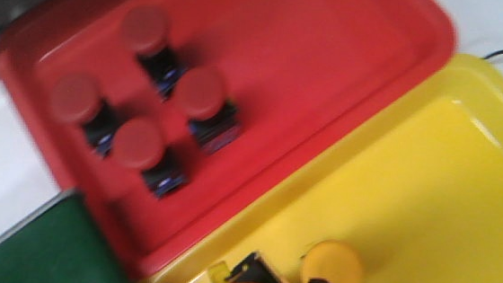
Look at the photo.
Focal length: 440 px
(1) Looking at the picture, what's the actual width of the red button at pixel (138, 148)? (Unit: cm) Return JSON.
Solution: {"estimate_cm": 3.5}
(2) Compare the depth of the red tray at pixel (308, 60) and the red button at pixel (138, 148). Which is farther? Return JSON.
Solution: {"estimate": "red tray"}
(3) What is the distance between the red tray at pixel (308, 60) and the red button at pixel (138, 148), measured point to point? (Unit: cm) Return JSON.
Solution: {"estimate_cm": 17.8}
